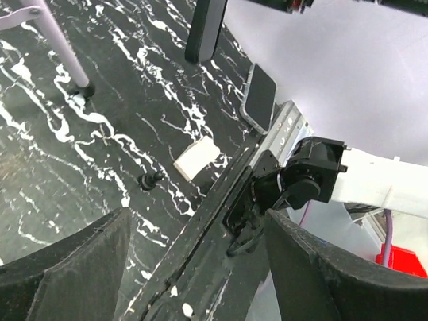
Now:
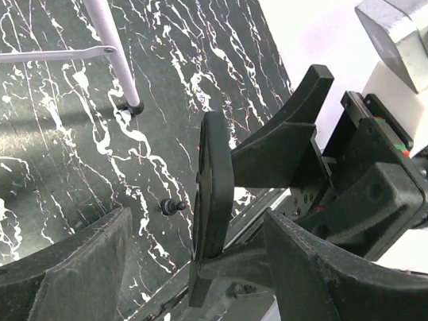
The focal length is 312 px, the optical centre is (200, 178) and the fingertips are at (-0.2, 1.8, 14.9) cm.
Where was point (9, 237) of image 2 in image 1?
out of view
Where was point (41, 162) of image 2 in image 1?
[0, 160]
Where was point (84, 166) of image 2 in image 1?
[48, 157]
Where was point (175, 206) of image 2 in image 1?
[153, 179]
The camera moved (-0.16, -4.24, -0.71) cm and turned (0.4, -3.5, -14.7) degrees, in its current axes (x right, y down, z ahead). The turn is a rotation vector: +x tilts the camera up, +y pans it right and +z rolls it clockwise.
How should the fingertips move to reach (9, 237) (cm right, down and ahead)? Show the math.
In image 1: out of view, so can't triangulate
Depth by eye ≈ 27.5 cm
Right of the camera ≈ -17.0 cm
Down from the camera ≈ 5.3 cm
Offset = (right, down, depth) - fingertips = (-17.0, 5.3, 27.5) - (-0.2, 1.8, 14.9) = (-16.8, 3.5, 12.6) cm
Is that point where the fingertips would close? no
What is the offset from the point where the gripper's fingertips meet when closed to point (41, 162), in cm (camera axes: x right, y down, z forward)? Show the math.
In image 1: (0, 160)
Lens distortion: small
Corrected for the turn = (0, 160) rotated by (-0.4, 3.5, 14.7) degrees = (36, 117)
Disparity in y = 117 - 162 = -45 px
Pixels from centre = 117 - 178 = -61 px
Depth = (focal length × move down - pixels from centre × move ahead) / disparity = (312 × (-4.24) - (-61) × (-0.71)) / (-45) = (-1322.88 - 43.31) / (-45) = -1366.19 / (-45) = 30.4 cm
Right of the camera = (x - centre x) × depth / focal length = (41 - 200) × 30.4 / 312 = -15.5 cm
Down from the camera = (y - centre y) × depth / focal length = (162 - 178) × 30.4 / 312 = -1.6 cm
Offset = (right, down, depth) - fingertips = (-15.5, -1.6, 30.4) - (-0.2, 1.8, 14.9) = (-15.3, -3.4, 15.5) cm
Is that point where the fingertips would close? no
